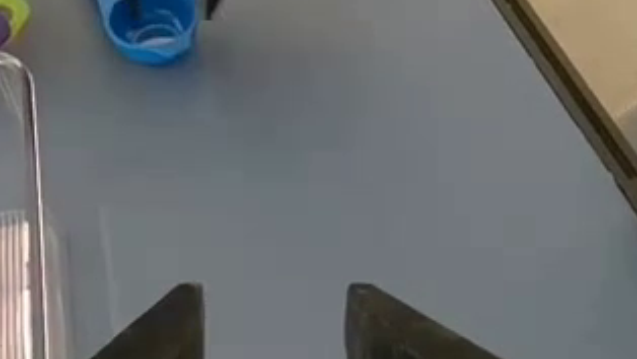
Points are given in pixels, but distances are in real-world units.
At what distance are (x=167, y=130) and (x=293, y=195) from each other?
0.08 m

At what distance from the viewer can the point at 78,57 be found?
36.8cm

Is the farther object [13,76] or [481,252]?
[481,252]

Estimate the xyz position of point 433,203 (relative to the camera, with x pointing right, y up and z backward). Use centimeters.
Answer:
(5.4, -1.2, -33.3)

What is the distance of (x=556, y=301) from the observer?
1.016 feet

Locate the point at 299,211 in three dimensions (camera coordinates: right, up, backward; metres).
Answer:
(-0.010, -0.016, -0.323)

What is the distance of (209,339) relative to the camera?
11.09 inches

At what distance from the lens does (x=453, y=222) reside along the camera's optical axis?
32.8 centimetres

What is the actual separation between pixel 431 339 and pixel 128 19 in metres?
0.33

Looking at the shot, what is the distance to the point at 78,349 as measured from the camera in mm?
272

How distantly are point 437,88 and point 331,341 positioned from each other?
0.16 metres

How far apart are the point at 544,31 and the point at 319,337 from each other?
23.0 cm

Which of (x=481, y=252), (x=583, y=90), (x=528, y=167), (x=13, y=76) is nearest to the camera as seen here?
(x=13, y=76)

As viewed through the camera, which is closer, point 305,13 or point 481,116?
point 481,116

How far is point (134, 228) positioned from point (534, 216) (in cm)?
19.3

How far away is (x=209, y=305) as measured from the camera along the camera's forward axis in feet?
0.95

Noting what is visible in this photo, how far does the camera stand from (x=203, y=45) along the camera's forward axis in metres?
0.38

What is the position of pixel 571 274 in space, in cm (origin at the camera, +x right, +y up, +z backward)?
(11.3, -4.4, -31.8)

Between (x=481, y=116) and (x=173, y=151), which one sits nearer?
(x=173, y=151)

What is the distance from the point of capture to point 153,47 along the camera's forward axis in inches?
14.11

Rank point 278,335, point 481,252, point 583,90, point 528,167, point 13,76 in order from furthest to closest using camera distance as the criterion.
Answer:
point 583,90 → point 528,167 → point 481,252 → point 278,335 → point 13,76

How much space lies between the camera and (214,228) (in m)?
0.31

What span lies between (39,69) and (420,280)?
0.24 meters
